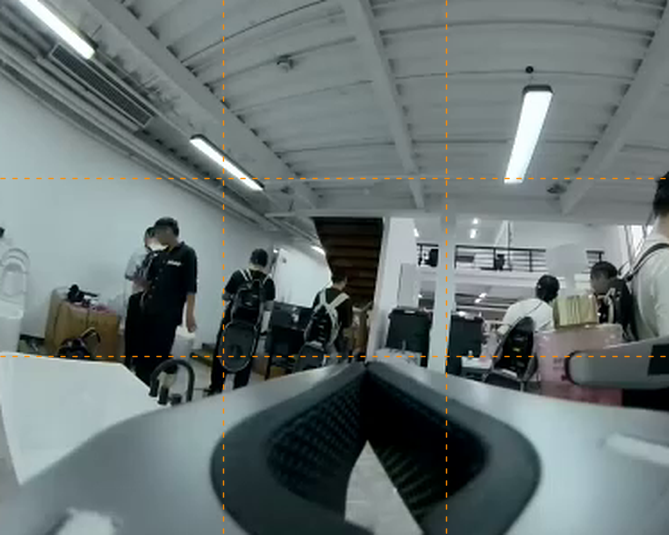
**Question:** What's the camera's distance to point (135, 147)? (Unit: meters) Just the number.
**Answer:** 2.75

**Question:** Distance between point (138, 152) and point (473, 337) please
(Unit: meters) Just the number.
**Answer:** 4.92

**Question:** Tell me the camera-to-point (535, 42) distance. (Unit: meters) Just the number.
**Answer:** 1.11

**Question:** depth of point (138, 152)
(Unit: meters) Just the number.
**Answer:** 2.86

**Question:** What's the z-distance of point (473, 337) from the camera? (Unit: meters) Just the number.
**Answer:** 3.34

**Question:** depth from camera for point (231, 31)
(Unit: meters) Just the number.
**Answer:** 1.58

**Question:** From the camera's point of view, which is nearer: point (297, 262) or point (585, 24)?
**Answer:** point (585, 24)

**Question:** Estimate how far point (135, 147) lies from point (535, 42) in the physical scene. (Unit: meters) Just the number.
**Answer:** 4.08

